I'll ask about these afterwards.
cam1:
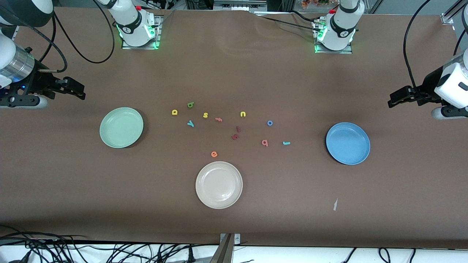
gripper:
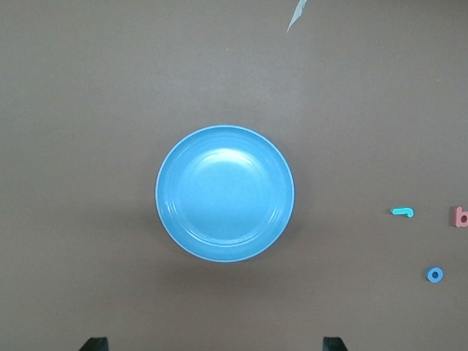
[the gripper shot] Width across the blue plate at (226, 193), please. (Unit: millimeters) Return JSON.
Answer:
{"value_mm": 199}
